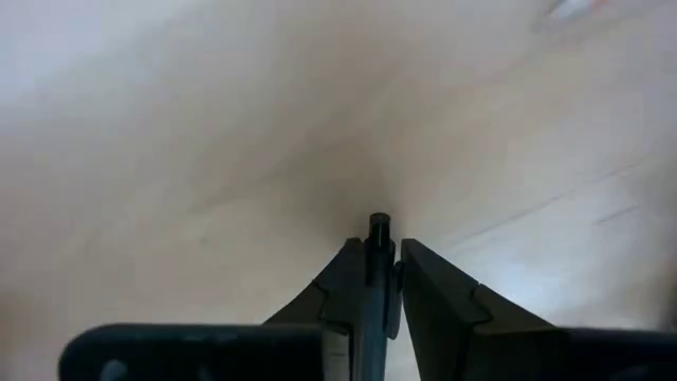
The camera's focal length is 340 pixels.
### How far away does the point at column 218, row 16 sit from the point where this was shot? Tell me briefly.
Roughly 0.085m.

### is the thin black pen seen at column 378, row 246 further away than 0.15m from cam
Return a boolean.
False

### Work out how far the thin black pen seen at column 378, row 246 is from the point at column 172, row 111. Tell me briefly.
Just about 0.069m.

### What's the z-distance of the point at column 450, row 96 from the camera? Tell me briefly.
0.098m, roughly.

